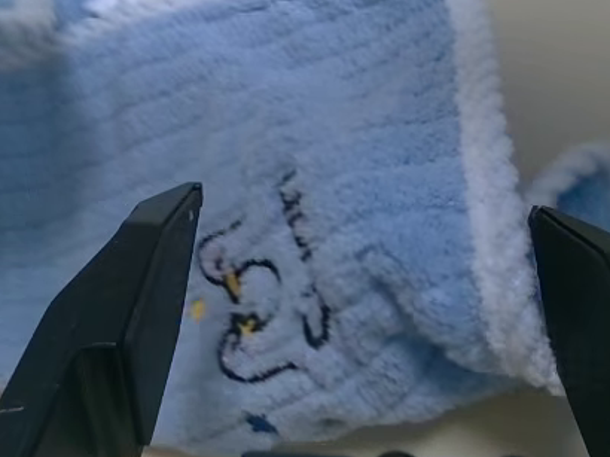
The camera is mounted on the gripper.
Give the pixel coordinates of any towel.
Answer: <335, 79>
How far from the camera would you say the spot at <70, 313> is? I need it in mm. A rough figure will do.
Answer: 83 mm.
